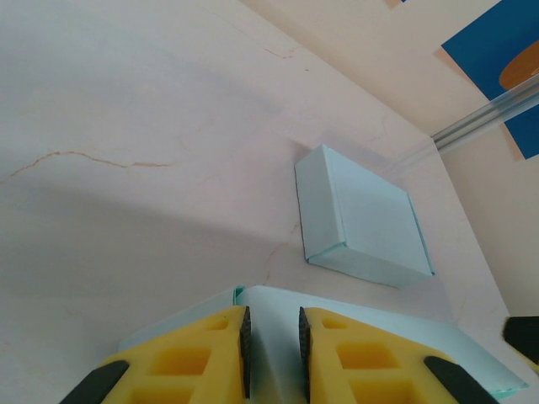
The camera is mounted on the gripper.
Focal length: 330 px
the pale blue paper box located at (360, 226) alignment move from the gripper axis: 74mm right and 71mm down
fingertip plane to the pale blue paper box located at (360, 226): 178mm
